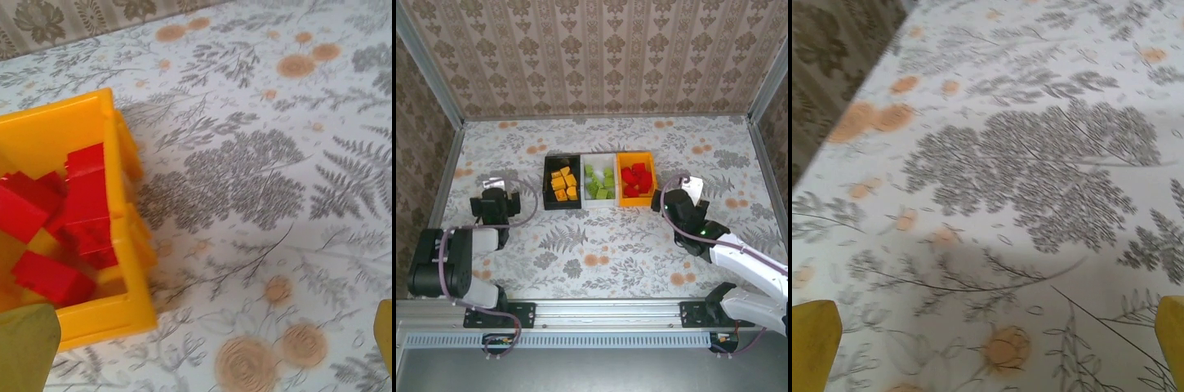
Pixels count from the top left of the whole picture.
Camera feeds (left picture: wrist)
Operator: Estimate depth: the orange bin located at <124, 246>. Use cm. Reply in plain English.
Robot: Looks like 18.1 cm.
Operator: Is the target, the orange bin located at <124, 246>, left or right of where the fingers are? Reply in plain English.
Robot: It's left for the orange bin located at <124, 246>.
